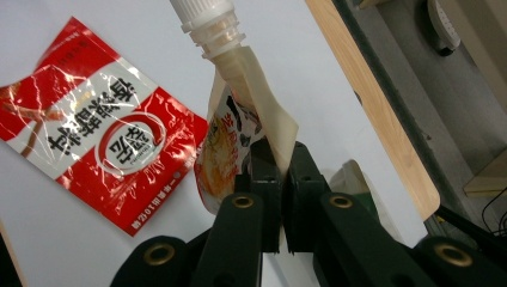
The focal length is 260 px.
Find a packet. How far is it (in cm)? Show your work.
Position in the image: (93, 123)
Edge pixels: (32, 74), (175, 186)
Size in pixels = √((175 - 32)² + (186 - 74)²) = 182 px
True size ≈ 19.0 cm
Distance from the camera = focal length × true size / size in pixels = 260 × 19.0 / 182 = 27.1 cm
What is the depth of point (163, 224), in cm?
29.9
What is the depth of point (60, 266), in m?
0.257
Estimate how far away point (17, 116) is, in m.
0.261
